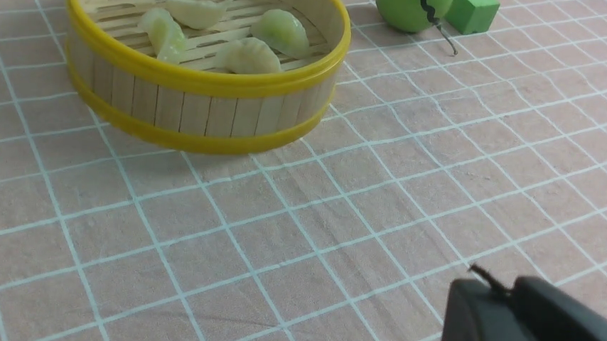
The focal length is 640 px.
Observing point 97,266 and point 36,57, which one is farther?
point 36,57

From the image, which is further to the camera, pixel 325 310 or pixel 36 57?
pixel 36 57

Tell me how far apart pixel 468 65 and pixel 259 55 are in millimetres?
312

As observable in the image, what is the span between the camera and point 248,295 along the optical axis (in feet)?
1.300

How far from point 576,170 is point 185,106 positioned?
36.5 cm

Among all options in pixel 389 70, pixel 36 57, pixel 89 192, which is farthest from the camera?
pixel 389 70

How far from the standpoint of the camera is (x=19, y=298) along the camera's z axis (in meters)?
0.349

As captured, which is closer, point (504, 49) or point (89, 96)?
point (89, 96)

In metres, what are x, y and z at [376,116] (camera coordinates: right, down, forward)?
(0.065, -0.048, 0.579)

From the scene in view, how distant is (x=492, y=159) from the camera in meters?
0.576

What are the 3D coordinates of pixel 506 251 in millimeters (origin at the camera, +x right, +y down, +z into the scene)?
(149, 60, 491)

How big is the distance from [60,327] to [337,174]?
242 millimetres

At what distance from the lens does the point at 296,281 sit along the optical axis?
41.5cm

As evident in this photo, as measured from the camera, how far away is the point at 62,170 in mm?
424

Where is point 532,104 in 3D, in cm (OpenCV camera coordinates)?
(22.9, -6.7, 67.1)

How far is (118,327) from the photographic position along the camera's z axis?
0.355 metres

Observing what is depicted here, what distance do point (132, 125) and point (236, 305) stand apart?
0.157 metres

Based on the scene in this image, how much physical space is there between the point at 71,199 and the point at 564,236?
0.372m

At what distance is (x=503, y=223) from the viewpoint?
1.686 ft

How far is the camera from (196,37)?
51.5 centimetres

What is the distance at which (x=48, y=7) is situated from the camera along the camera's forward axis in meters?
0.560

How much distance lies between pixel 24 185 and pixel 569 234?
408 millimetres

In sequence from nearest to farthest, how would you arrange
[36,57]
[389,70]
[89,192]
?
[89,192], [36,57], [389,70]
